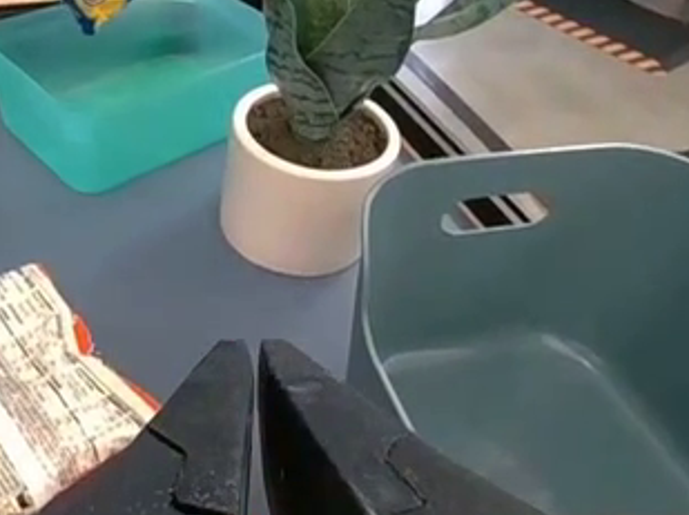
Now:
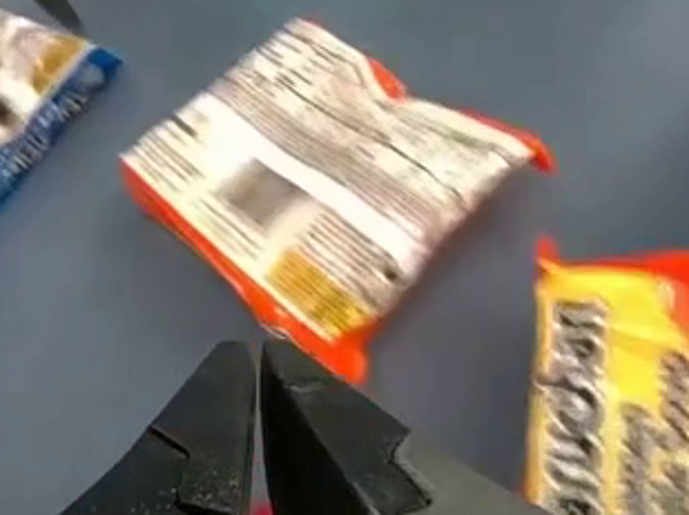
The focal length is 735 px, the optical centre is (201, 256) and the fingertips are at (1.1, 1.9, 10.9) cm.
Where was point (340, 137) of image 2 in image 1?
[25, 373]
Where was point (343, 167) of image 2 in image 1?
[17, 401]
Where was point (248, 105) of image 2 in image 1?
out of view
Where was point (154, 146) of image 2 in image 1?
out of view
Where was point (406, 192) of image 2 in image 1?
[56, 436]
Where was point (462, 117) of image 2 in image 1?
[124, 384]
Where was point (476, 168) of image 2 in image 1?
[116, 428]
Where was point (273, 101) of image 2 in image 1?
out of view
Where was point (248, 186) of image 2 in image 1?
out of view
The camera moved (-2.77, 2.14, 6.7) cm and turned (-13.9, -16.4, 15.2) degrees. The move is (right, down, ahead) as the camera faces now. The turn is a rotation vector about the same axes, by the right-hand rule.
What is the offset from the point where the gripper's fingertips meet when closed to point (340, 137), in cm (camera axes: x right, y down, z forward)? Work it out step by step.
Same point in image 1: (25, 373)
Lens distortion: small
Without the rotation = (25, 373) rotated by (13.9, 16.4, -15.2) degrees = (250, 207)
Disparity in x = 250 − 340 = -90 px
Pixels from centre = 250 − 201 = 49 px
Depth = (focal length × move right − pixels from centre × move ahead) ÷ disparity = (735 × (-2.77) − 49 × 6.7) ÷ (-90) = (-2035.95 − 328.3) ÷ (-90) = -2364.25 ÷ (-90) = 26.3 cm
Right of the camera = (x − centre x) × depth ÷ focal length = (340 − 201) × 26.3 ÷ 735 = 5.0 cm
Down from the camera = (y − centre y) × depth ÷ focal length = (137 − 256) × 26.3 ÷ 735 = -4.3 cm
From the fingertips = (right, down, depth) − fingertips = (5.0, -4.3, 26.3) − (1.1, 1.9, 10.9) = (3.9, -6.2, 15.4) cm
If I closed now, would that point be between the fingertips? no
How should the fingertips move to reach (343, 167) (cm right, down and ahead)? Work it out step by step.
Same point in image 1: (17, 401)
Lens distortion: small
Without the rotation = (17, 401) rotated by (13.9, 16.4, -15.2) degrees = (250, 234)
Disparity in x = 250 − 343 = -93 px
Pixels from centre = 250 − 201 = 49 px
Depth = (focal length × move right − pixels from centre × move ahead) ÷ disparity = (735 × (-2.77) − 49 × 6.7) ÷ (-93) = (-2035.95 − 328.3) ÷ (-93) = -2364.25 ÷ (-93) = 25.4 cm
Right of the camera = (x − centre x) × depth ÷ focal length = (343 − 201) × 25.4 ÷ 735 = 4.9 cm
Down from the camera = (y − centre y) × depth ÷ focal length = (167 − 256) × 25.4 ÷ 735 = -3.1 cm
From the fingertips = (right, down, depth) − fingertips = (4.9, -3.1, 25.4) − (1.1, 1.9, 10.9) = (3.8, -5.0, 14.5) cm
If I closed now, would that point be between the fingertips? no
